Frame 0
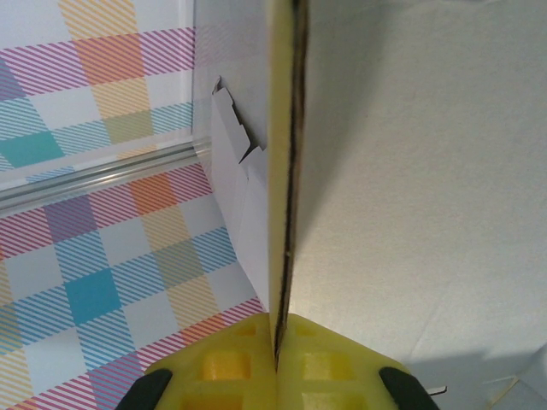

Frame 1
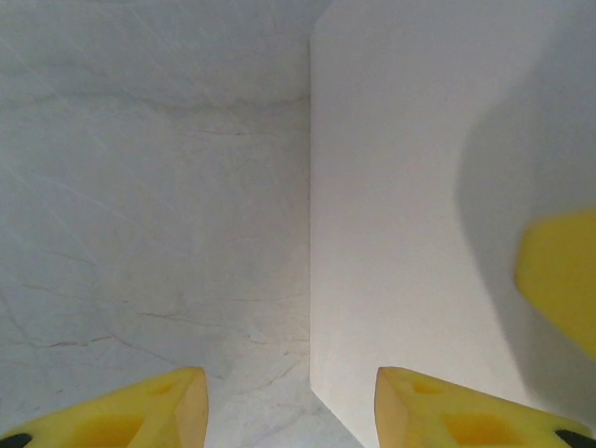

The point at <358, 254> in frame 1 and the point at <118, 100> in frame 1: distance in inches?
I'd say 5.4 inches.
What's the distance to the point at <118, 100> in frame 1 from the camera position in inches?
The depth is 8.0 inches.
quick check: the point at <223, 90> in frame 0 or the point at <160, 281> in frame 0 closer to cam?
The point at <223, 90> in frame 0, I think.
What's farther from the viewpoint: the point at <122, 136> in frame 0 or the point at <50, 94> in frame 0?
It would be the point at <122, 136> in frame 0.
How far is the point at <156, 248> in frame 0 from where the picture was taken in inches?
Depth: 28.4 inches.
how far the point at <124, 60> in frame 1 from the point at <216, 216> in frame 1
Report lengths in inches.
Somewhere around 3.5 inches.
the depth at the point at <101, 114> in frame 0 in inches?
Roughly 23.5 inches from the viewpoint.
